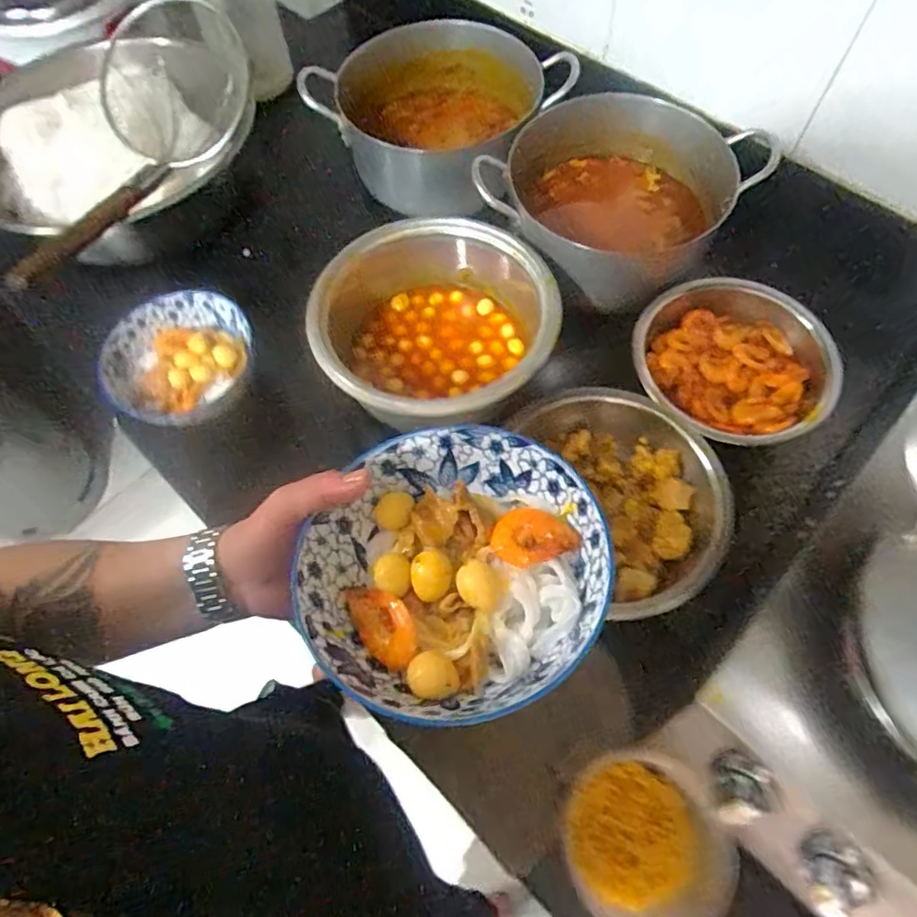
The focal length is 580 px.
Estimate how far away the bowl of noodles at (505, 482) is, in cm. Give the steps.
Opposite edges: (292, 571), (615, 571)
Actual span ≈ 19.0 cm
Span in pixels = 615 - 292 = 323 px
Depth = focal length × actual span / span in pixels = 580 × 19.0 / 323 = 34.1 cm
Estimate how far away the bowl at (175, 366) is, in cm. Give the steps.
Opposite edges: (99, 356), (253, 355)
Actual span ≈ 18.3 cm
Span in pixels = √((253 - 99)² + (356 - 355)²) = 154 px
Depth = focal length × actual span / span in pixels = 580 × 18.3 / 154 = 68.9 cm
